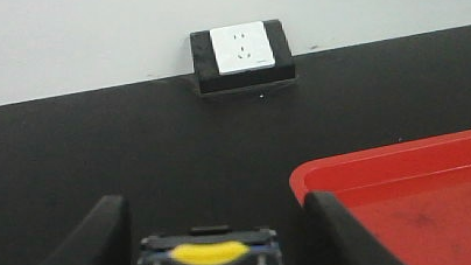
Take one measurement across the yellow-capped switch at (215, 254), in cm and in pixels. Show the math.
Actual span ~ 1.4 cm
Edge pixels: (170, 257), (247, 252)
Span in pixels = sqrt((247 - 170)**2 + (257 - 252)**2) = 77 px
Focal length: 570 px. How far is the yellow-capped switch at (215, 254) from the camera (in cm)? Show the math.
Depth = focal length * actual span / span in pixels = 570 * 1.4 / 77 = 10.4 cm
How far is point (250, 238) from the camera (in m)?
0.12
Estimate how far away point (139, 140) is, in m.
0.75
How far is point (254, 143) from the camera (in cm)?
71.4
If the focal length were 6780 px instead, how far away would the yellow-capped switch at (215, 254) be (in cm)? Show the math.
Depth = focal length * actual span / span in pixels = 6780 * 1.4 / 77 = 123.3 cm
